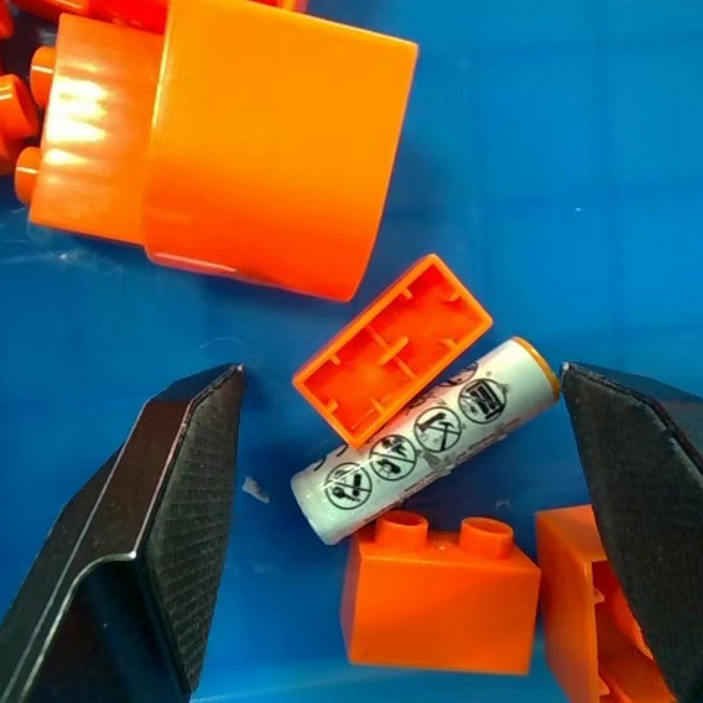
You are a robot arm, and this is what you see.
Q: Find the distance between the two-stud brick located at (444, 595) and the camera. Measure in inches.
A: 3.9
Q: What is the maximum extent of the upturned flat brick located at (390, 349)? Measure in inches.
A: 1.3
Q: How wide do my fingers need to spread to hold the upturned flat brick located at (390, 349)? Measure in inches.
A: 0.6
